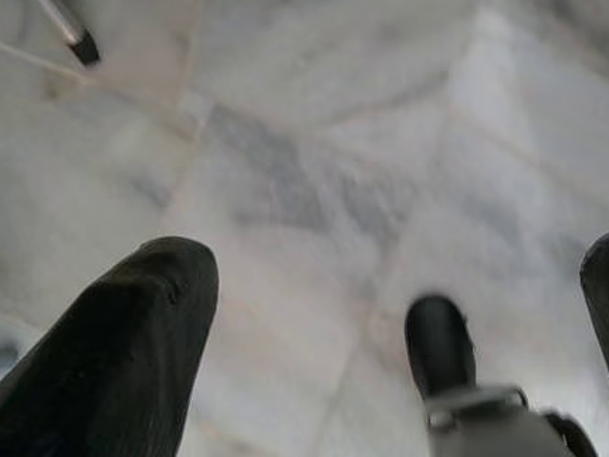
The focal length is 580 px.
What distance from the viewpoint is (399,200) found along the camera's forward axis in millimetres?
631

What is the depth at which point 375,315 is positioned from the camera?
63.9 cm

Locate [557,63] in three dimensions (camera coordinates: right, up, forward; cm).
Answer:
(27.4, 18.0, 59.7)

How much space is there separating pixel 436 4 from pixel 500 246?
0.905 feet

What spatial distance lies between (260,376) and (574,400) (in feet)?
1.153

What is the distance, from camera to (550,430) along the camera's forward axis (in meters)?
0.282

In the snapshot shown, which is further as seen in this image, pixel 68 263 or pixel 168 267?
pixel 68 263

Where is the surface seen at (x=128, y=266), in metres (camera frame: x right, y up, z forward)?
(-0.026, -0.006, 0.088)

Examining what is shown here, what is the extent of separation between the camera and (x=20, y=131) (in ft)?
2.356

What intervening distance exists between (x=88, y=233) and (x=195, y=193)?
0.139m

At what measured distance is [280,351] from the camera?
659 millimetres

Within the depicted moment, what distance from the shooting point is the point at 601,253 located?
9.5 cm

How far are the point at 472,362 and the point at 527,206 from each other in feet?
0.588

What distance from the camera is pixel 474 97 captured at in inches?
24.17

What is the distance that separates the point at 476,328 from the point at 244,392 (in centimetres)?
27.3

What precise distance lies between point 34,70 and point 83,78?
0.204 ft

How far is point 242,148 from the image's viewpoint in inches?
26.19

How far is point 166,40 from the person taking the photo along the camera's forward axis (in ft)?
2.236

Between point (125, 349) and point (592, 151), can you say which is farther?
point (592, 151)

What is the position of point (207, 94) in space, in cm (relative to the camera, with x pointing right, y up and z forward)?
(-11.0, 15.4, 67.2)
